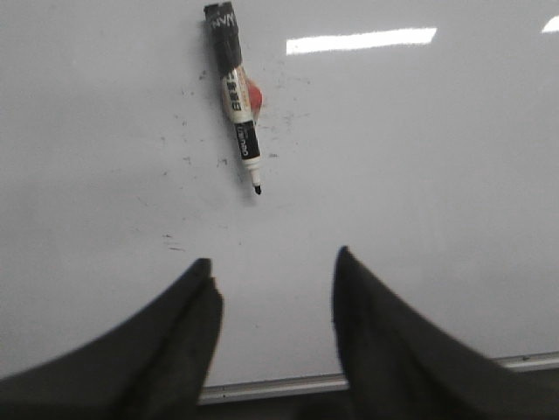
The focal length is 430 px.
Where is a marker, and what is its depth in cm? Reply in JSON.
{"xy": [220, 17], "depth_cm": 28.6}
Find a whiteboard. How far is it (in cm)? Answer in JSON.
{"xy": [412, 153], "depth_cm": 34.5}
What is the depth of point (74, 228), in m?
0.35
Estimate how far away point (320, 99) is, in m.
0.33
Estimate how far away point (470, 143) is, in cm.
34.5
